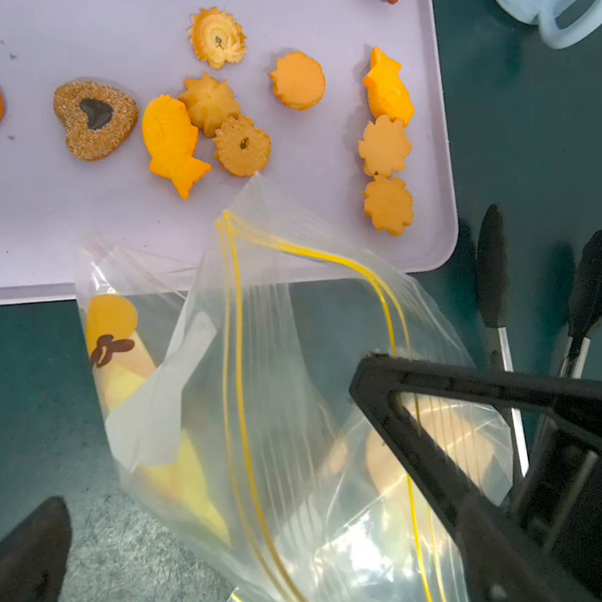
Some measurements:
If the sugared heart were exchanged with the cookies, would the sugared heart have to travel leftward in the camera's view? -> no
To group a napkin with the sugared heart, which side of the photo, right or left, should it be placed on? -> left
